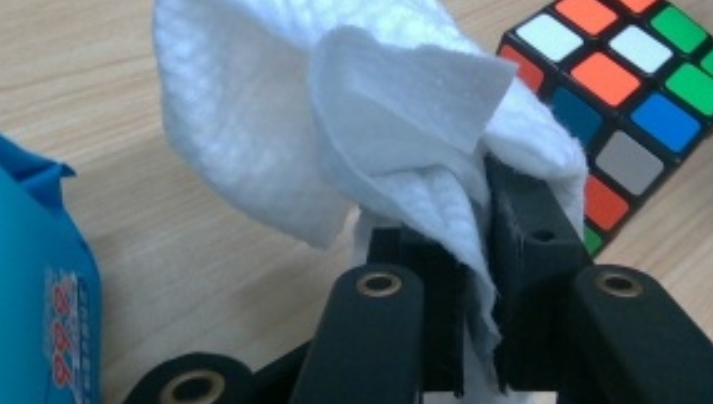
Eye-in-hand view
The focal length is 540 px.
Prompt: From where this photo was taken, how far away is the point at (572, 392), in meters? Format: JSON
Response: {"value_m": 0.070}

Prompt: The point at (537, 86) is how far from the point at (397, 158), in meters? Format: JSON
Response: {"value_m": 0.076}

Prompt: In terms of depth, which comes first from the camera: the point at (397, 158) or the point at (679, 41)? Format: JSON
Response: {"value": "point at (397, 158)"}

Prompt: Find the depth of the point at (537, 86). Measure in meters. Format: JSON
Response: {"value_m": 0.138}

Prompt: Does the camera see the point at (619, 335) from a shorter distance than the point at (474, 210)? Format: JSON
Response: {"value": true}

Prompt: Work out how far the point at (557, 205) is from the camera's viewpoint. Measure in meters. Format: JSON
Response: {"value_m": 0.079}

